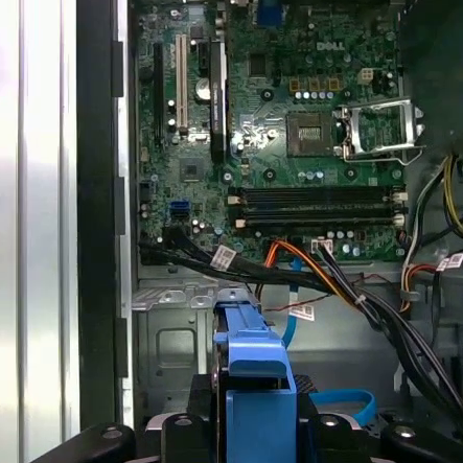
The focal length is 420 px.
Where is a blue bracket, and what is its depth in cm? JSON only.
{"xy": [260, 415], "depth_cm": 12.0}
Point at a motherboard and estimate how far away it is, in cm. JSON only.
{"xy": [241, 166], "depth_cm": 38.1}
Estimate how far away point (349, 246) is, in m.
0.377
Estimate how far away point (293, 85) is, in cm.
38.0
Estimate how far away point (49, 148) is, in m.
0.397
